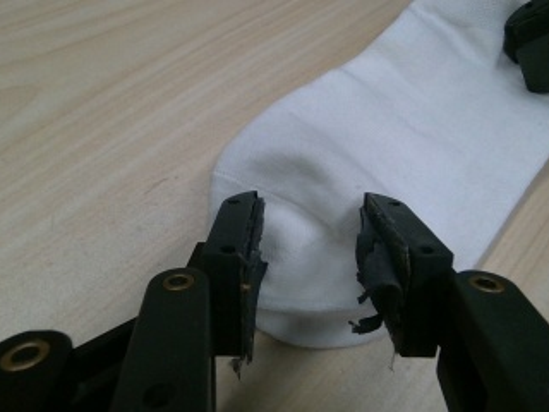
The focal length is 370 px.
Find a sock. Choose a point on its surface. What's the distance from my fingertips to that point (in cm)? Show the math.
Where the fingertips would meet: at (311, 230), depth: about 11.4 cm
Sock: at (395, 129), depth: about 13.2 cm
Forward = object depth - fingertip depth = 13.2 - 11.4 = 1.8 cm
Right of the fingertips: about 3.1 cm
Down from the fingertips: about -3.5 cm
Total distance = sqrt(forward^2 + right^2 + down^2) = sqrt(1.8^2 + 3.1^2 + (-3.5)^2) = 5.0 cm
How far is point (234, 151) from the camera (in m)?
0.11
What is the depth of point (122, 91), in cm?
13.7
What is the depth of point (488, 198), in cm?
12.3
